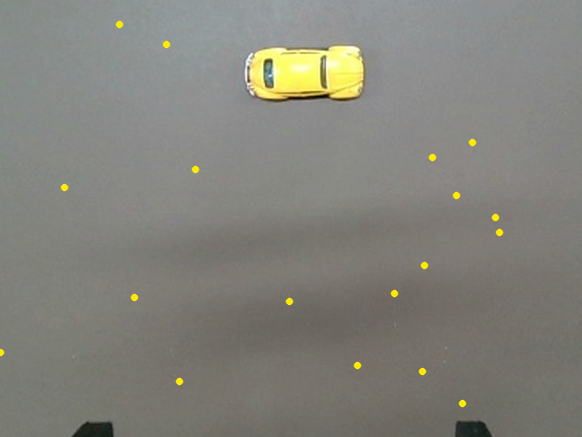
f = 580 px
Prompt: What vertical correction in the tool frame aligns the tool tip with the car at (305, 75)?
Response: up by 153 millimeters

